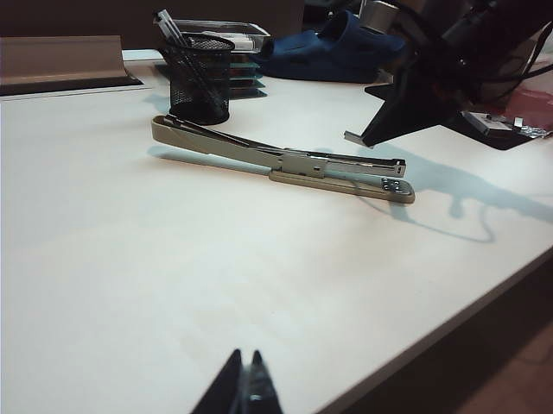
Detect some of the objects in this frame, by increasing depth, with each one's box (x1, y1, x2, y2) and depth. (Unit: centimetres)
beige stapler: [151, 115, 415, 204], 44.0 cm
black mesh pen holder: [162, 34, 234, 125], 51.1 cm
stacked plastic tray: [175, 20, 270, 99], 66.8 cm
clear plastic box: [174, 20, 270, 53], 67.1 cm
blue clog shoe: [251, 10, 405, 83], 74.6 cm

